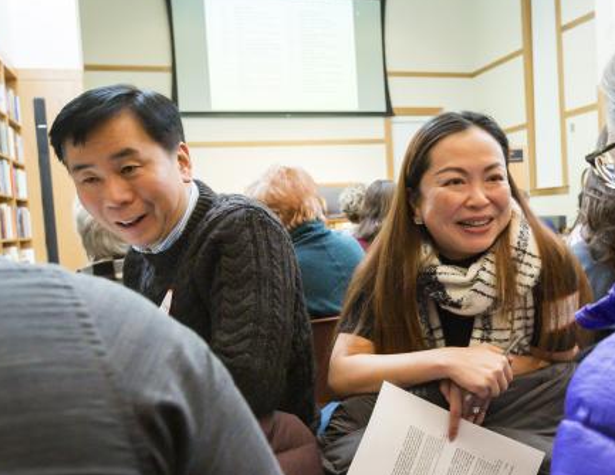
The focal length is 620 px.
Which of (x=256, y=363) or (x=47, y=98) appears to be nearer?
(x=256, y=363)

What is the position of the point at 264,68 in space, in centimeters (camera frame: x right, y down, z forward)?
(-56, -225, 836)

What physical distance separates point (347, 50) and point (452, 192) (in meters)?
7.81

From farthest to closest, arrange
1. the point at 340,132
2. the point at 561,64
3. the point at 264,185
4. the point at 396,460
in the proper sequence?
1. the point at 340,132
2. the point at 561,64
3. the point at 264,185
4. the point at 396,460

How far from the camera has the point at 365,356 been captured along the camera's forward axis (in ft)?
4.09

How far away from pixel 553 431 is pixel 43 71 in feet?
18.2

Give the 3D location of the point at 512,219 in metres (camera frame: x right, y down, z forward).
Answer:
(0.45, -0.04, 1.32)

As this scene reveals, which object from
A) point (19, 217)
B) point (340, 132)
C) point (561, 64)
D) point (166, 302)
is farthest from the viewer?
point (340, 132)

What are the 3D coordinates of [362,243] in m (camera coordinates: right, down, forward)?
(0.29, 0.03, 3.20)

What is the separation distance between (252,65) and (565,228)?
4550mm

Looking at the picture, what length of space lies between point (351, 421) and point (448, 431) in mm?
214

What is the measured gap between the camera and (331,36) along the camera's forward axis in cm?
862

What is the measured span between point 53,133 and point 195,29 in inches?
289

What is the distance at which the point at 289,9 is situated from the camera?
8.44 m

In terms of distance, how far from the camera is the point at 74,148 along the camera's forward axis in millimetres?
1342

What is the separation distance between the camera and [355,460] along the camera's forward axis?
1.06 m

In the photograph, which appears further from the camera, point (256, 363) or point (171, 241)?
point (171, 241)

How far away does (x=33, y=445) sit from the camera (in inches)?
14.8

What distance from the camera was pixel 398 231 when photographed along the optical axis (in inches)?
53.3

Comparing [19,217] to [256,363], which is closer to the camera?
[256,363]

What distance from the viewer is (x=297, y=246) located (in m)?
2.31

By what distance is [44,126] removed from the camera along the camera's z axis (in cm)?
279

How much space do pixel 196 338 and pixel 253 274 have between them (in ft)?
2.40
